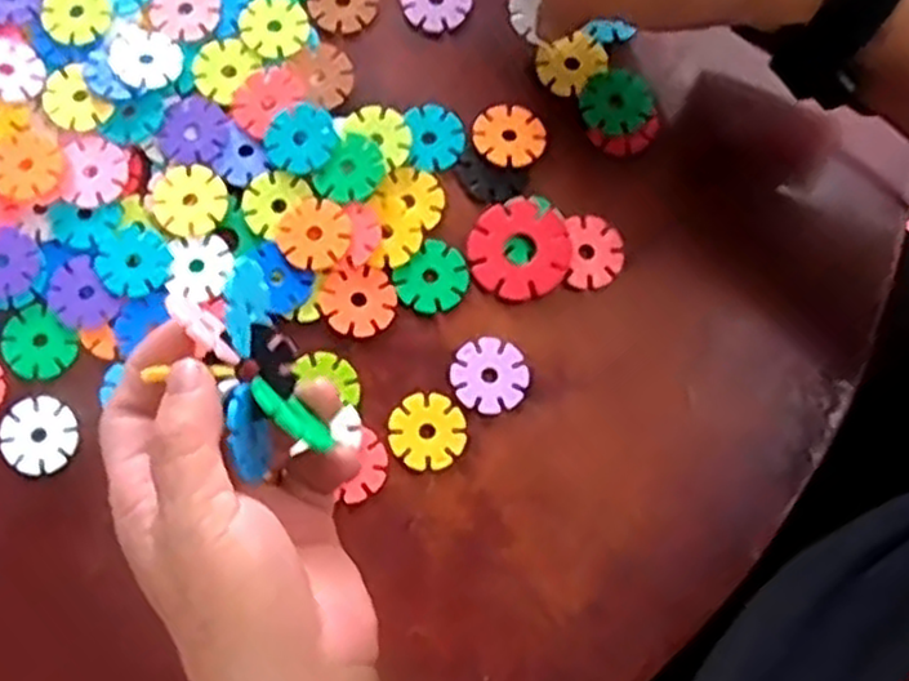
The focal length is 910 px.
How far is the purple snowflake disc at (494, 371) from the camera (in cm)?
38.0
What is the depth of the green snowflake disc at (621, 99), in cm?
40.7
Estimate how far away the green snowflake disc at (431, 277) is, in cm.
38.9
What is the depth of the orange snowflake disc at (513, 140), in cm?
40.6
